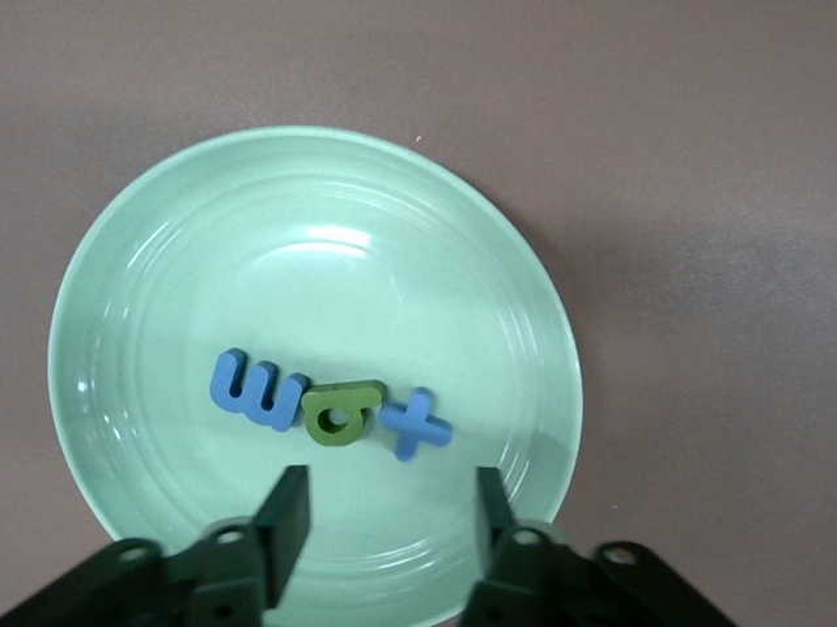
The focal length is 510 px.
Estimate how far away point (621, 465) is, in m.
0.206
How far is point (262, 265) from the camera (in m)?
0.197
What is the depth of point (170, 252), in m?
0.192
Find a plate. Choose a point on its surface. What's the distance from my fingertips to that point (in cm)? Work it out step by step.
Where the fingertips would meet: at (390, 510), depth ≈ 16.4 cm
Plate: at (327, 254), depth ≈ 19.5 cm
Forward = object depth − fingertip depth = 19.5 − 16.4 = 3.1 cm
Right of the fingertips ≈ -2.6 cm
Down from the fingertips ≈ -8.7 cm
Straight-line distance = √(forward² + right² + down²) = √(3.1² + (-2.6)² + (-8.7)²) = 9.6 cm
